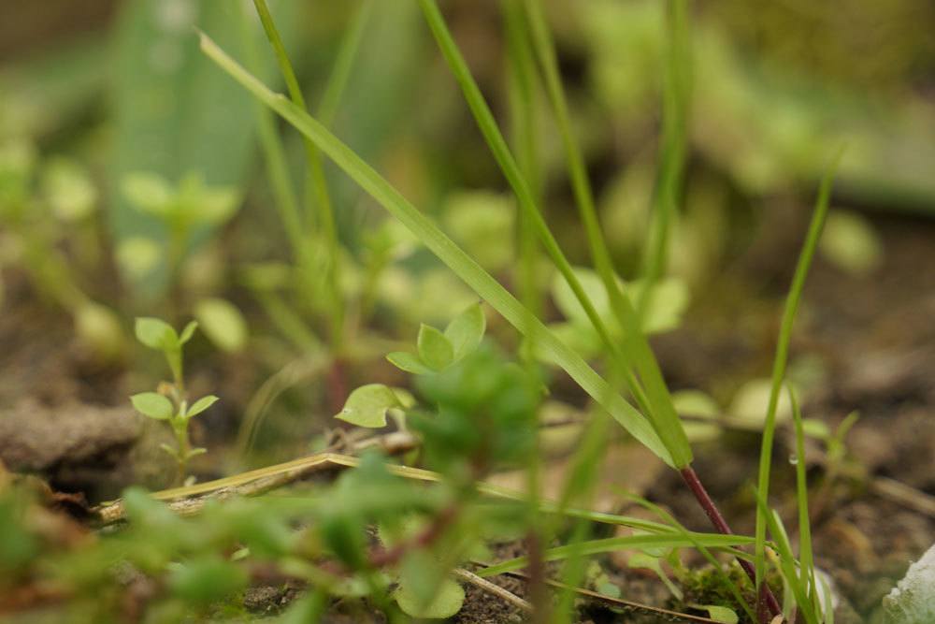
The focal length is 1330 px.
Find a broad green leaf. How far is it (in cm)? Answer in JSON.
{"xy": [455, 260], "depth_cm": 15.3}
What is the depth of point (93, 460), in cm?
17.7
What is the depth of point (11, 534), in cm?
11.5
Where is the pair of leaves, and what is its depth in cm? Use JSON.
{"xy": [443, 343], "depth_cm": 14.7}
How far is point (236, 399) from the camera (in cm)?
22.1
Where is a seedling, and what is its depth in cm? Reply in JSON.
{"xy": [173, 390], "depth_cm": 16.8}
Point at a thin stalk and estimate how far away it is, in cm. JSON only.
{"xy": [785, 349], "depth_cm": 14.7}
